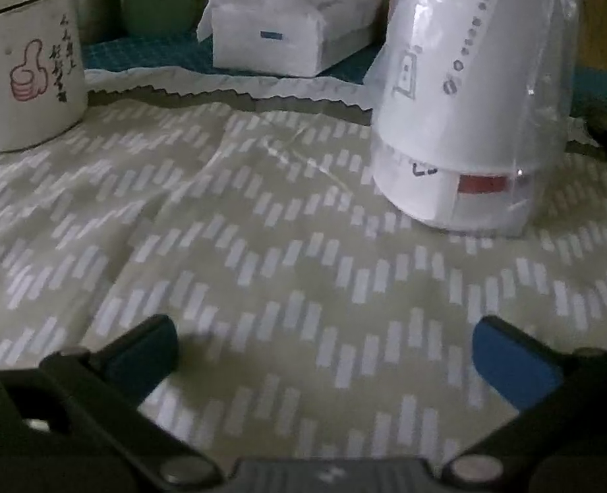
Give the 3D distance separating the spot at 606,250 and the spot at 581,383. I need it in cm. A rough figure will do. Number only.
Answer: 13
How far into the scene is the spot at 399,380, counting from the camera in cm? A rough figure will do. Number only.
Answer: 14
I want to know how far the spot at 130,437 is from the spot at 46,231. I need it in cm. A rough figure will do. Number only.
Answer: 15
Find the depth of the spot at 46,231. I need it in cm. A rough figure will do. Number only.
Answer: 19
